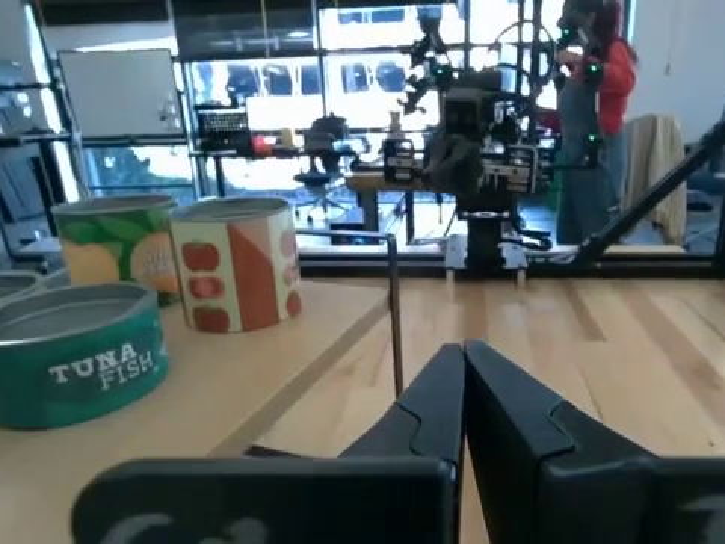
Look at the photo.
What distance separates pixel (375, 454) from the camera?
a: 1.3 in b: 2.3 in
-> b
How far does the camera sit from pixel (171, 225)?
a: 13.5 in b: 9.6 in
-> b
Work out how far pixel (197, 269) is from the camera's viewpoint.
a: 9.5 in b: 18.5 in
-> a
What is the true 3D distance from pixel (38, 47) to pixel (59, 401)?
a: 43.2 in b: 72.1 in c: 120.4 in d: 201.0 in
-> d
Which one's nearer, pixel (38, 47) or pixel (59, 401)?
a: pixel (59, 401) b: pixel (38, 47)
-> a
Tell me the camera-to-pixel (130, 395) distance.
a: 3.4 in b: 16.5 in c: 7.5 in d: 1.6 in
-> c
